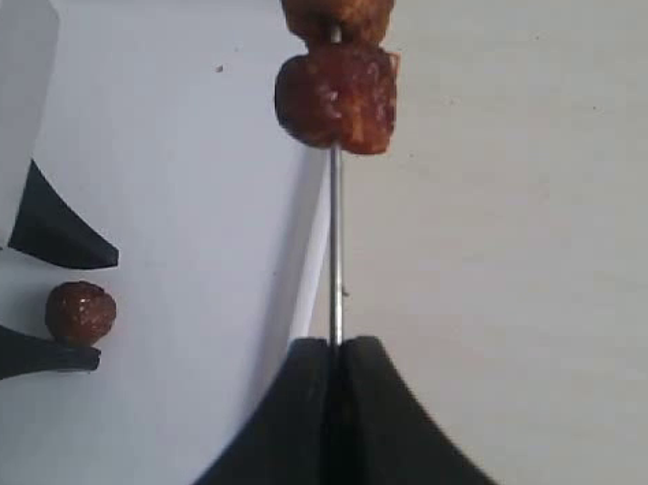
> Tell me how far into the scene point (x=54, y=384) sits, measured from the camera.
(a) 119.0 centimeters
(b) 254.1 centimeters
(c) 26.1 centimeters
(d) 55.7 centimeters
c
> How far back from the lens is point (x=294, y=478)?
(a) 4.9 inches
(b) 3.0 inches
b
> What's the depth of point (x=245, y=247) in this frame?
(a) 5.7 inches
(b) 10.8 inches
b
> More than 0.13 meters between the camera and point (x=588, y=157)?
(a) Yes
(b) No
a
